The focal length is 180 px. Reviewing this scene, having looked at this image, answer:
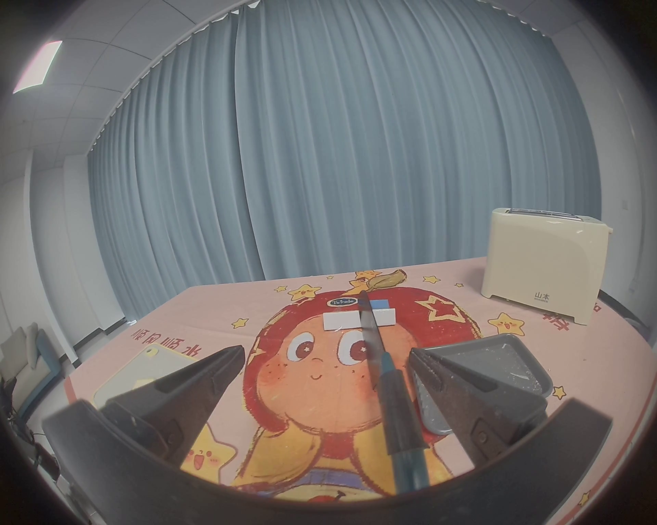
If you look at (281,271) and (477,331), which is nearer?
(477,331)

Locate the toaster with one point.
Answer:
(548, 259)

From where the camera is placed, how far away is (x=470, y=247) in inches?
35.28

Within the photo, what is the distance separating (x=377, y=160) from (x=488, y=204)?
71.1cm

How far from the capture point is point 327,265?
1047 millimetres

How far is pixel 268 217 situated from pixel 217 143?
0.61 m

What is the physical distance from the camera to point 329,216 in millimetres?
948

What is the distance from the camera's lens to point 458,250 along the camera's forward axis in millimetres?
916

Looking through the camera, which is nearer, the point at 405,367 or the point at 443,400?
the point at 443,400

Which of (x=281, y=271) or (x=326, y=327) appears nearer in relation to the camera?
(x=326, y=327)

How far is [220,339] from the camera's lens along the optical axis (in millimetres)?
287

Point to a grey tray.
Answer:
(493,372)

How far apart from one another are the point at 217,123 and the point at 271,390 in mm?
1371

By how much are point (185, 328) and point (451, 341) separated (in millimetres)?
513

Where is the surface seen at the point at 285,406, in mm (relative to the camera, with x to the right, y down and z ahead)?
(-46, 160, 161)

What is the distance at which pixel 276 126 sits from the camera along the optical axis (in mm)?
809

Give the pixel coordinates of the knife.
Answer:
[387,383]

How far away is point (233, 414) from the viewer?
149 millimetres

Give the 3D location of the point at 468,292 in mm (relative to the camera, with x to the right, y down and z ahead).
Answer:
(280, 59, 296)

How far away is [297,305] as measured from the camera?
1.241 ft
